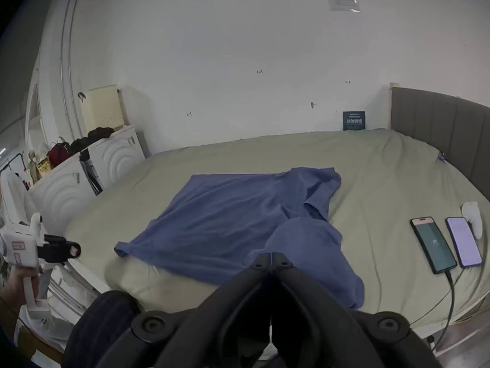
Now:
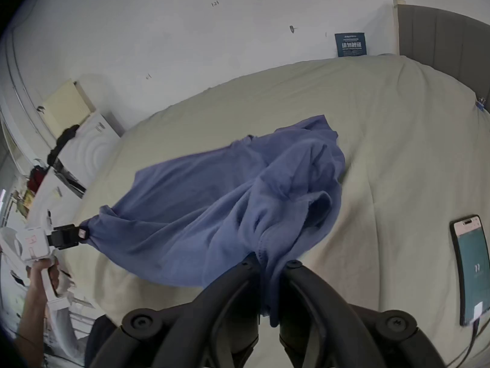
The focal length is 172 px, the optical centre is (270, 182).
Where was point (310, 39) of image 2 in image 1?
[323, 114]
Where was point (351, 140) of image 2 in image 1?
[349, 181]
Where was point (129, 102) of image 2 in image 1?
[164, 130]
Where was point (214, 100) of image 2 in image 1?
[248, 149]
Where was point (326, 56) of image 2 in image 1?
[334, 129]
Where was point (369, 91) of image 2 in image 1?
[362, 156]
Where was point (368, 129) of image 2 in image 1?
[359, 176]
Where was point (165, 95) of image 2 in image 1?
[199, 135]
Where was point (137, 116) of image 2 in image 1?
[166, 144]
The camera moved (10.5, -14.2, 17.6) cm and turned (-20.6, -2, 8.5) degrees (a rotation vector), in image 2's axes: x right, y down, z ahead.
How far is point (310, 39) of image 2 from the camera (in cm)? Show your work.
Match in image 1: (323, 114)
Lens distortion: too large to triangulate
Depth by eye ≈ 70.1 cm
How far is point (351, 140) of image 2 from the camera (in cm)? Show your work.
Match in image 1: (349, 181)
Lens distortion: too large to triangulate
Depth by eye ≈ 29.7 cm
